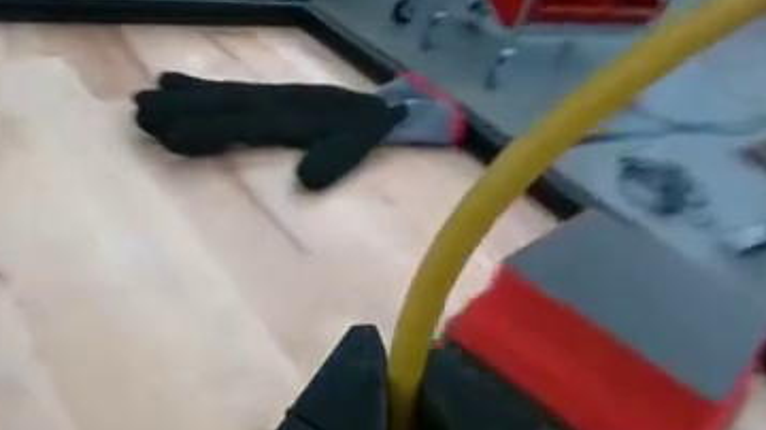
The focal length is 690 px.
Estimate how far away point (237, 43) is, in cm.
55.6
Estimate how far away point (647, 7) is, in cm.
332.0
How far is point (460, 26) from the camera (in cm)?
331.5
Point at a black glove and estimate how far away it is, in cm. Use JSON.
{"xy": [205, 118], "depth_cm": 39.8}
